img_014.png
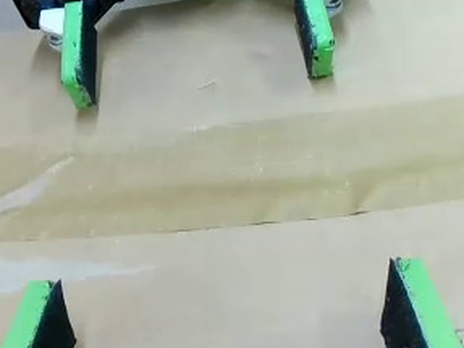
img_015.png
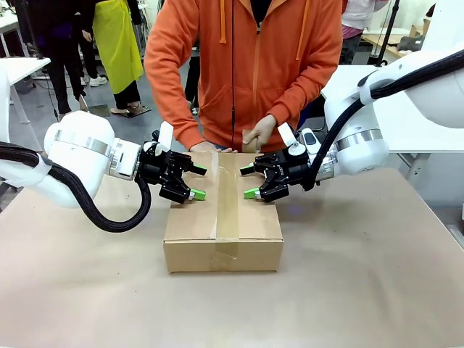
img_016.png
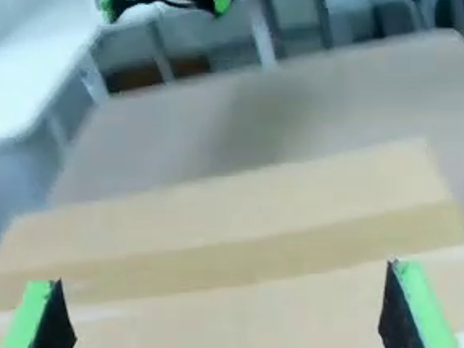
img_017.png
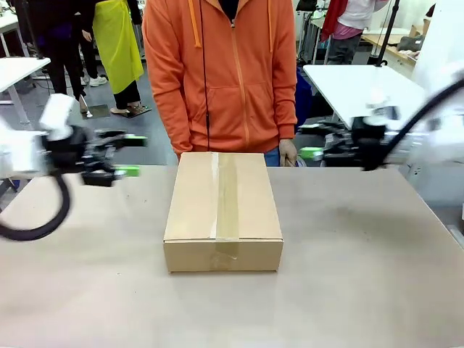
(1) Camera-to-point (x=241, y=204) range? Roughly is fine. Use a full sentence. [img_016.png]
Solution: The scene depth at point (x=241, y=204) is 0.42 metres.
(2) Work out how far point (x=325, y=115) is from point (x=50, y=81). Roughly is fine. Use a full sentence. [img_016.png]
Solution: Point (x=325, y=115) and point (x=50, y=81) are 0.61 metres apart.
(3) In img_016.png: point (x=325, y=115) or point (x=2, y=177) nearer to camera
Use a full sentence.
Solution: Of the two, point (x=325, y=115) and point (x=2, y=177), the one nearest the camera is point (x=325, y=115).
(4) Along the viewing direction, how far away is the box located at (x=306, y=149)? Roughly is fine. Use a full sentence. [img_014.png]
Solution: From the lens, the box located at (x=306, y=149) is about 0.20 metres away.
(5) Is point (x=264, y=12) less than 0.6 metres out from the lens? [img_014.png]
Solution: Yes
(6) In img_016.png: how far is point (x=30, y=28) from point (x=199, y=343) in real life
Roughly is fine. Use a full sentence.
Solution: The real-world distance between point (x=199, y=343) and point (x=30, y=28) is approximately 1.97 metres.
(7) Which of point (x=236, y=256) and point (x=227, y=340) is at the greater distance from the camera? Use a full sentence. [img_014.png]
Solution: Between point (x=236, y=256) and point (x=227, y=340), the more distant from the lens is point (x=236, y=256).
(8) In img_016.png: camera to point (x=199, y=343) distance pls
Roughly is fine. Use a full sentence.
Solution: Looking through the camera, point (x=199, y=343) is about 0.32 metres away.
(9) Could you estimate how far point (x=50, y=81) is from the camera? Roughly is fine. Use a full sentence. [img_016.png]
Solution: Point (x=50, y=81) is at a depth of 1.09 metres.
